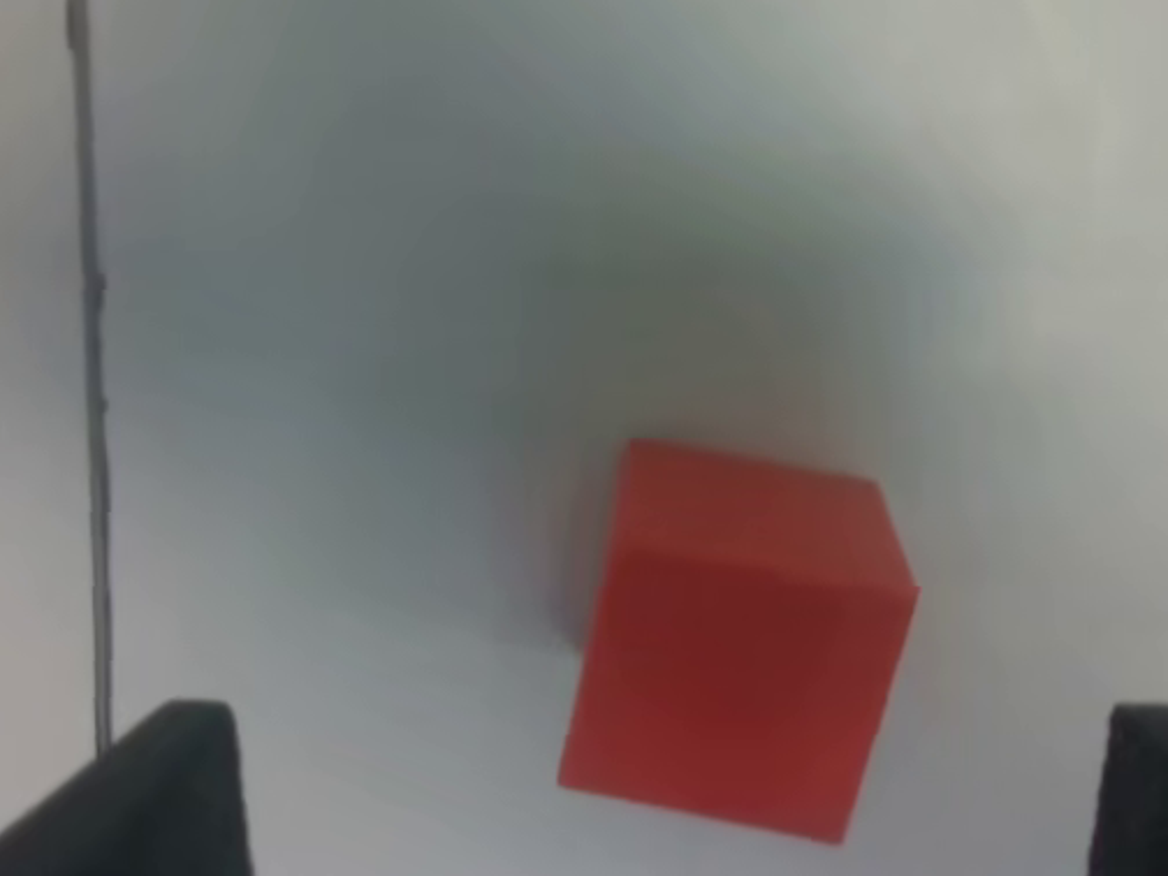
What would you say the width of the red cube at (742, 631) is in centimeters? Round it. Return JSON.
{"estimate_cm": 4}
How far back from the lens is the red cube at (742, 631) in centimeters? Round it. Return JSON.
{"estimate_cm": 18}
